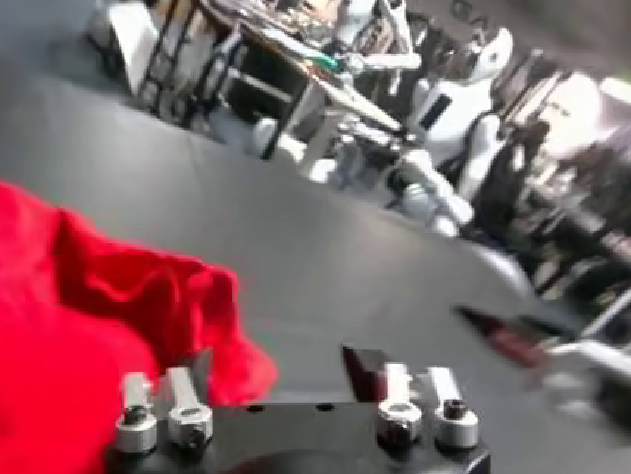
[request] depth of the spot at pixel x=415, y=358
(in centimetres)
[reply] Approx. 47.4 cm
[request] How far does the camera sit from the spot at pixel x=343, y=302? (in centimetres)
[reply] Approx. 48.5 cm
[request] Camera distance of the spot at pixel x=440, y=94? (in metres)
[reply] Approx. 2.089 m
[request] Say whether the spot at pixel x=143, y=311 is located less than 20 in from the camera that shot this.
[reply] Yes
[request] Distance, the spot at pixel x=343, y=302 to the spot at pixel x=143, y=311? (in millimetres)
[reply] Approx. 244 mm
